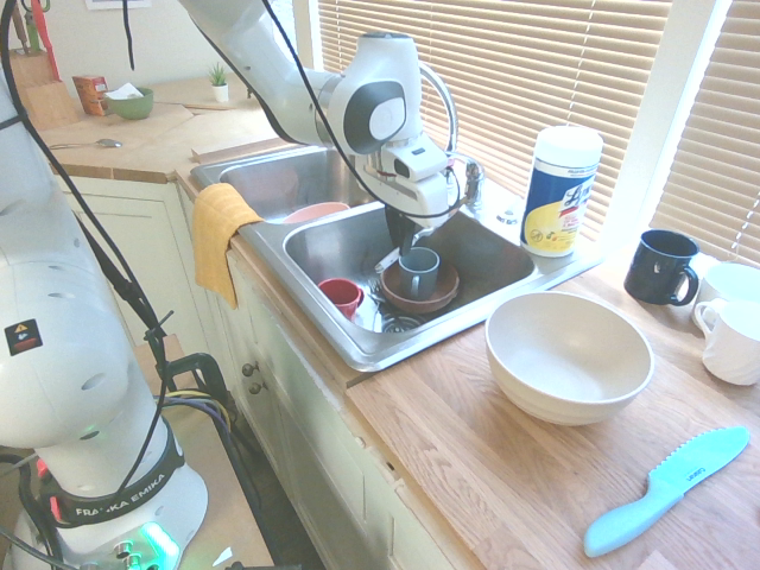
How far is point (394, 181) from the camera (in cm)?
71.5
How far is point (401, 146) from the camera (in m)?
0.656
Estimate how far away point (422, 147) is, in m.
0.664
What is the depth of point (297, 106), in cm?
58.7
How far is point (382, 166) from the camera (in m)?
0.677
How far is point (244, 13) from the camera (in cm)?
40.3
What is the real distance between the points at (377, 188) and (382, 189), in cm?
1.8
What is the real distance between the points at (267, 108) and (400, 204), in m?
0.239
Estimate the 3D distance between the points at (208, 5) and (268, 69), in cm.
16.9
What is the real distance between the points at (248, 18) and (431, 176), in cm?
31.9
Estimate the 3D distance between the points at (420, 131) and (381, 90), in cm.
12.7
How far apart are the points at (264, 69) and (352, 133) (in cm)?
12.9
